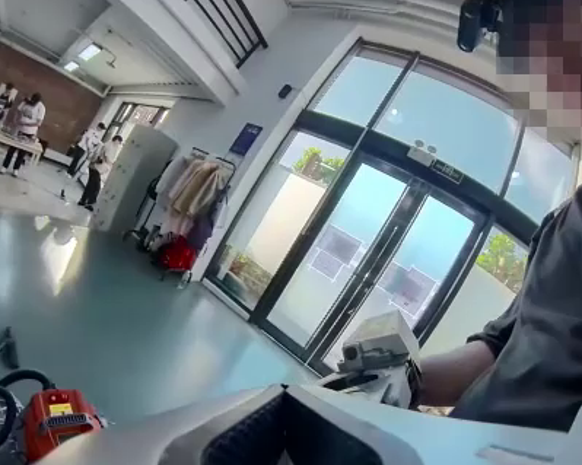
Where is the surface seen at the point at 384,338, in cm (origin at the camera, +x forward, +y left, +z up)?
(23.4, -11.5, -12.5)

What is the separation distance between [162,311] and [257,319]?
3.710 ft

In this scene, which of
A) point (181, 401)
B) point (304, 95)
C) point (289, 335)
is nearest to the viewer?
point (181, 401)

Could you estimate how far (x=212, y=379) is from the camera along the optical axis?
1293mm

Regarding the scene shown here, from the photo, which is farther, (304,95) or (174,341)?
(304,95)

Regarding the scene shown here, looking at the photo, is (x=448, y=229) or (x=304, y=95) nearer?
(x=448, y=229)

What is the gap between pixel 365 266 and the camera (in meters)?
2.241

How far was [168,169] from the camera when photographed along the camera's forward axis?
2.534m

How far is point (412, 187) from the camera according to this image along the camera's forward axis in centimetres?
226.5

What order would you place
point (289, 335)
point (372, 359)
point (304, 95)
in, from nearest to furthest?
1. point (372, 359)
2. point (289, 335)
3. point (304, 95)

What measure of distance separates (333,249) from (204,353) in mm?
1659

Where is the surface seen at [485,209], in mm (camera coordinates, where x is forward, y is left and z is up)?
(1921, -2022, 336)

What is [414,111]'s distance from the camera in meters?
2.437

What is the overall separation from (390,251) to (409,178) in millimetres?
850

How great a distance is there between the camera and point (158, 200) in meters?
2.523

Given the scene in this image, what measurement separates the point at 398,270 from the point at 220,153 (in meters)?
2.590

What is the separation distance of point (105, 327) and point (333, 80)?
378.0cm

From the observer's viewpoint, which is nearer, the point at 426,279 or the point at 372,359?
the point at 372,359

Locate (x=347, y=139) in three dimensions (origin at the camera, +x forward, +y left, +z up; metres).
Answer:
(2.628, -0.681, 1.148)

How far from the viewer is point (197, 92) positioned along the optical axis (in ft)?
10.886

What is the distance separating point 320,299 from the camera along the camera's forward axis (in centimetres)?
232.2

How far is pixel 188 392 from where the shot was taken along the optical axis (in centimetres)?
107.2

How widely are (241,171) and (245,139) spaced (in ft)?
1.503
